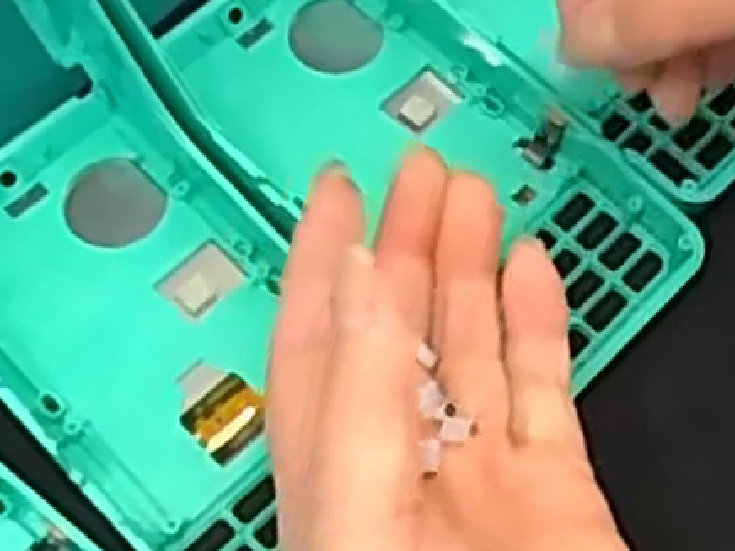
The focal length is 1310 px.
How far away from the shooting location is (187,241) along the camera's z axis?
35.1 centimetres

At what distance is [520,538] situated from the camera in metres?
0.268

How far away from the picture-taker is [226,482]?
0.322 m

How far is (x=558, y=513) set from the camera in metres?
0.275

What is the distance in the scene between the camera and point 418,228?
0.299 metres

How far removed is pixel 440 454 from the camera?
0.282 meters

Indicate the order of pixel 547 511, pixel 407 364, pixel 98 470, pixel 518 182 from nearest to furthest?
pixel 407 364 → pixel 547 511 → pixel 98 470 → pixel 518 182

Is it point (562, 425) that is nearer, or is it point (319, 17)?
point (562, 425)

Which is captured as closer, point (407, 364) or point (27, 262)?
point (407, 364)

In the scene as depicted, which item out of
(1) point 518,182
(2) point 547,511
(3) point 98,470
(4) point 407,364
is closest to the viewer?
(4) point 407,364

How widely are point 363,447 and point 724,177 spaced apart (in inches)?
6.24

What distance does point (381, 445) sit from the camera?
238 millimetres

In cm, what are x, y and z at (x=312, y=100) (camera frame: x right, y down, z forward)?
(-1.5, -5.0, 36.9)

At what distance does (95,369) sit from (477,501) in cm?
11.3

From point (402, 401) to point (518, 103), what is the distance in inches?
5.67

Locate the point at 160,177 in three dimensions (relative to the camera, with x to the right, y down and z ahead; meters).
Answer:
(-0.056, -0.027, 0.360)

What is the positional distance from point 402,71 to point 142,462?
13.1 cm

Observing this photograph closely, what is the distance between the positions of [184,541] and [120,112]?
118 mm

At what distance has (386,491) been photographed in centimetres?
23.3

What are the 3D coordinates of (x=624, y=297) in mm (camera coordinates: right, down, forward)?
(68, 6, 345)

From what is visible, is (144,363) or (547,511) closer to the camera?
(547,511)

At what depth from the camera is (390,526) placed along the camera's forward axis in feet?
0.757

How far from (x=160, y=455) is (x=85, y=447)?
0.060 ft
